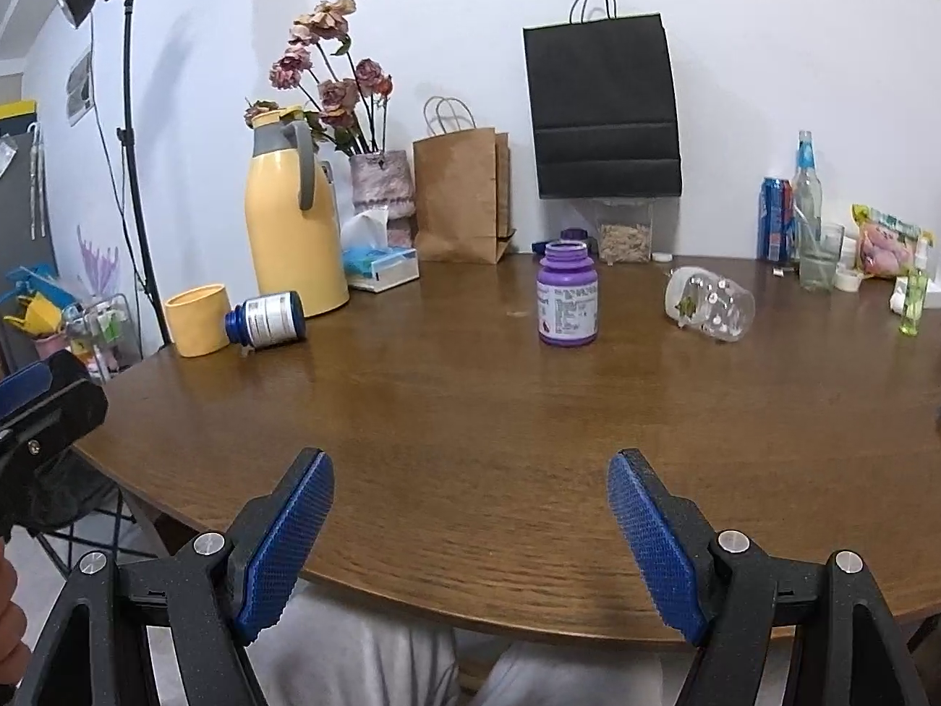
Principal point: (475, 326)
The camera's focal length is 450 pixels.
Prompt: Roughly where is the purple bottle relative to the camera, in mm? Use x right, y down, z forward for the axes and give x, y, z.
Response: (95, -54, 430)

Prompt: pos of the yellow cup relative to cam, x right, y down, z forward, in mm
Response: (-368, -25, 507)

